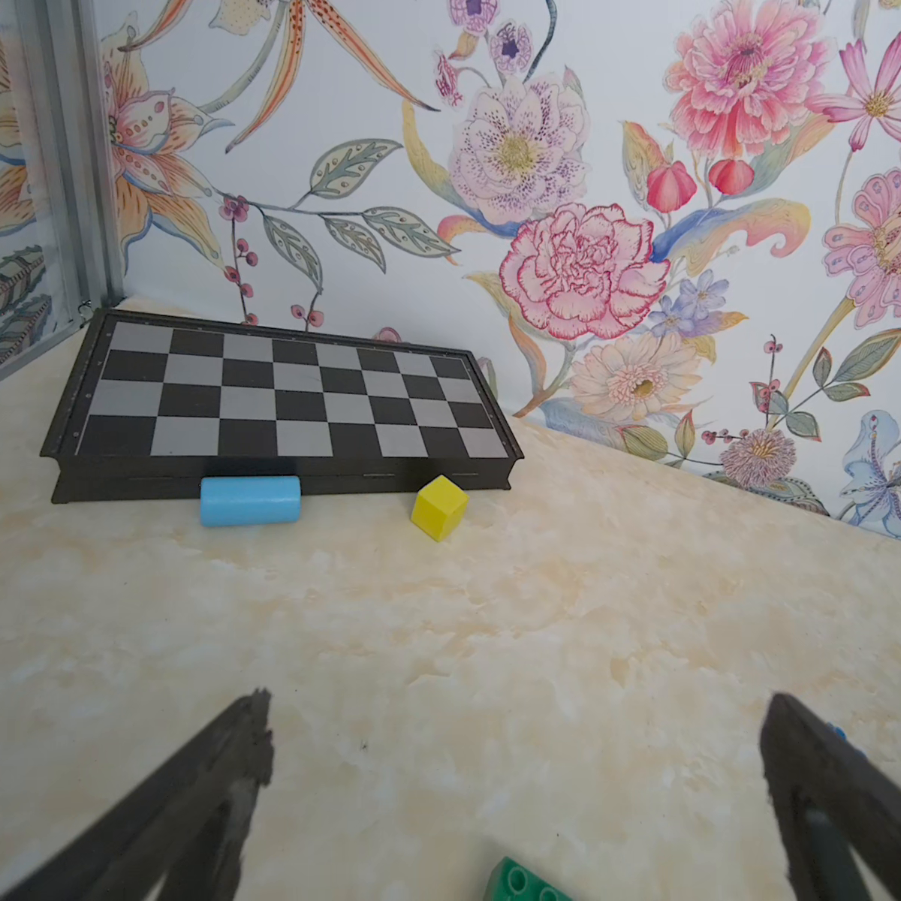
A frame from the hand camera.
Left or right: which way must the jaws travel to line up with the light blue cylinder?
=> Left, that's it.
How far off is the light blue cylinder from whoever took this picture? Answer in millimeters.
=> 319 mm, roughly.
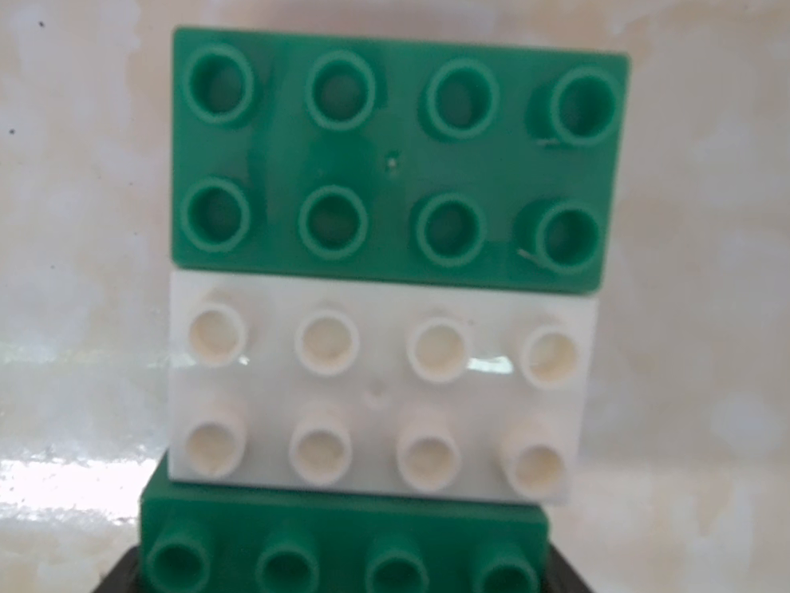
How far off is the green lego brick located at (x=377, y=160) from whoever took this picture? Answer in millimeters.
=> 74 mm, roughly.
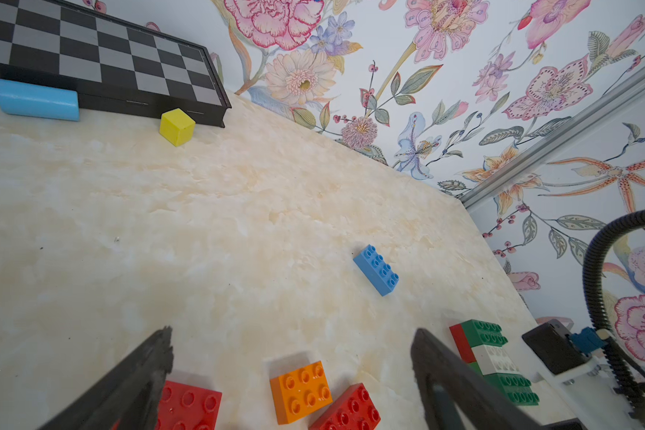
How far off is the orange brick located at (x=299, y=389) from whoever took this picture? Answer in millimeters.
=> 213 mm, roughly.
